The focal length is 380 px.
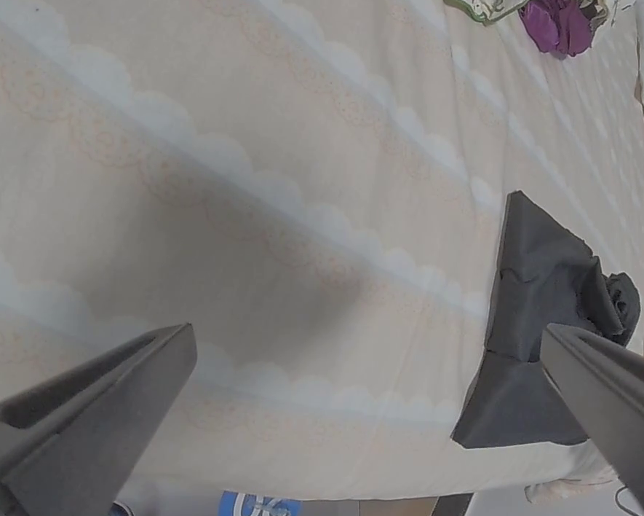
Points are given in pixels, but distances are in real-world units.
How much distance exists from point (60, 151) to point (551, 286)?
1.072 ft

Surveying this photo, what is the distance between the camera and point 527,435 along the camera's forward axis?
0.28m

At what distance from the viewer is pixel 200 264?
0.15 m

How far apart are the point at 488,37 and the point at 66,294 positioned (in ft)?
1.05

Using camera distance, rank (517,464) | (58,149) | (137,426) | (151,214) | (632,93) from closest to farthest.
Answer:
(137,426)
(58,149)
(151,214)
(517,464)
(632,93)

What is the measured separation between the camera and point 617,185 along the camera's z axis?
0.49m

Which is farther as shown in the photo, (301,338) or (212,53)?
(301,338)

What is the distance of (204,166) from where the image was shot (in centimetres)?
14.4

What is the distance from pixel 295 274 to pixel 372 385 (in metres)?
0.08

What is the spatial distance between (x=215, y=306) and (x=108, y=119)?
0.08 meters

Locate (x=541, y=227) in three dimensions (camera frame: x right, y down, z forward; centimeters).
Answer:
(17.8, -1.7, 28.1)

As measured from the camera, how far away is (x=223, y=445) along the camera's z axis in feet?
0.54

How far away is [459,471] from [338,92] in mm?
289

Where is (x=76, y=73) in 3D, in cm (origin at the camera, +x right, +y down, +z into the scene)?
(-8.9, -5.9, 11.1)

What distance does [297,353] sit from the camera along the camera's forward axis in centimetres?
18.0

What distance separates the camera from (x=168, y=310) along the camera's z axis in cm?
14.4

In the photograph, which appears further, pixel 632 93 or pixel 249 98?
pixel 632 93

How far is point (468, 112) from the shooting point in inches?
9.53

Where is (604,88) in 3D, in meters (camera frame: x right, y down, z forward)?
(0.445, -0.242, 0.451)

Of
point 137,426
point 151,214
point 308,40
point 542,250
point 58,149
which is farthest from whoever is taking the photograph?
point 542,250

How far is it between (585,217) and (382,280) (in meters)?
0.35

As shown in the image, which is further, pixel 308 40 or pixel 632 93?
pixel 632 93

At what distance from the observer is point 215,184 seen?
14.8 cm
